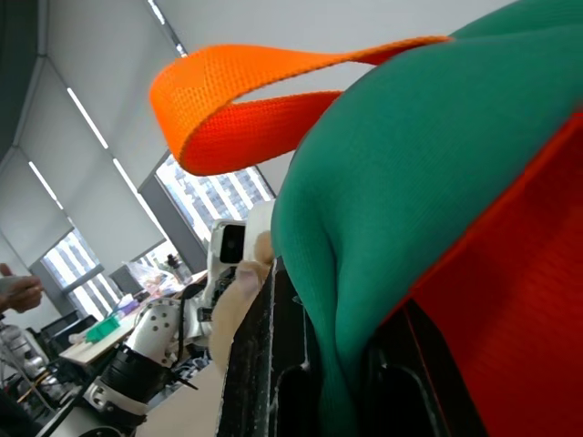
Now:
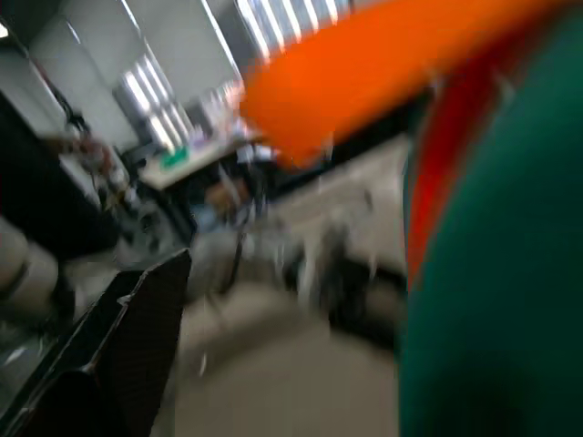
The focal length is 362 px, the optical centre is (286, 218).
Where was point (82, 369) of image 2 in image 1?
on the gripper
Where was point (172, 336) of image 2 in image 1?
on the gripper
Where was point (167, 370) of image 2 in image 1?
on the gripper
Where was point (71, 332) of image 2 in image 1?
on the gripper
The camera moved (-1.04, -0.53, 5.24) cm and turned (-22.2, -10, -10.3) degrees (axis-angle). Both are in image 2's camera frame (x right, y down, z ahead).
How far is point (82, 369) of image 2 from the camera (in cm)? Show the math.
Match in image 1: it moves with the camera, so can't triangulate
Depth ≈ 5.7 cm
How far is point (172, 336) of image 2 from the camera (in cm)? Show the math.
Match in image 1: it moves with the camera, so can't triangulate
Depth ≈ 8.3 cm
